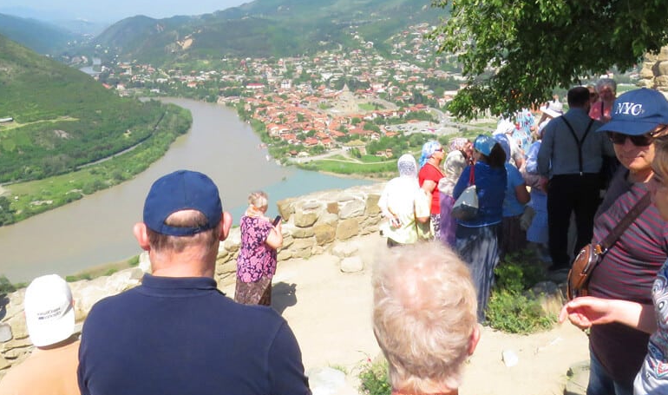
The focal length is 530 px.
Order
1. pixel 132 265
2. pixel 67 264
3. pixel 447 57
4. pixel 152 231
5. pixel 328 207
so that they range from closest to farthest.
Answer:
pixel 152 231, pixel 328 207, pixel 132 265, pixel 67 264, pixel 447 57

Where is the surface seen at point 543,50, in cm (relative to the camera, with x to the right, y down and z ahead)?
(156, -109, 401)

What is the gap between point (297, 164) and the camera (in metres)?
16.8

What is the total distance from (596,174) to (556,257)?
2.79 feet

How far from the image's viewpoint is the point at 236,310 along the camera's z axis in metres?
1.59

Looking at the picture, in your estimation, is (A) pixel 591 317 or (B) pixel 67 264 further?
(B) pixel 67 264

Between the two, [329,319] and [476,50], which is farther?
[329,319]

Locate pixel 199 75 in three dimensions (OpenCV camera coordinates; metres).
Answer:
(-14.82, -13.51, 58.88)

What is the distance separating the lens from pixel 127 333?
5.20 feet

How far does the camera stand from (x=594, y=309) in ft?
6.39

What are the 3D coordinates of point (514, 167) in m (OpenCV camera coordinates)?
(1.55, -0.26, 4.62)

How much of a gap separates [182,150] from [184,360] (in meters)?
27.9

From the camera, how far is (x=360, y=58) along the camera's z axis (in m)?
52.8

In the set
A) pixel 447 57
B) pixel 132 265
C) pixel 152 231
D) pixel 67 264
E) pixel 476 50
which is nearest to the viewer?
pixel 152 231

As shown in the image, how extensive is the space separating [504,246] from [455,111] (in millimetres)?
1292

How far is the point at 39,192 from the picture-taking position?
2509 cm

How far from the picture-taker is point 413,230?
186 inches

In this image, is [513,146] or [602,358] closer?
[602,358]

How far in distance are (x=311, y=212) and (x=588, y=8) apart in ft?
13.6

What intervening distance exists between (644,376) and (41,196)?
26.6m

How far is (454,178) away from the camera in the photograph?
18.7 ft

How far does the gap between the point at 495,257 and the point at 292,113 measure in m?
24.4

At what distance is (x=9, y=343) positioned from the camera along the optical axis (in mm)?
5295
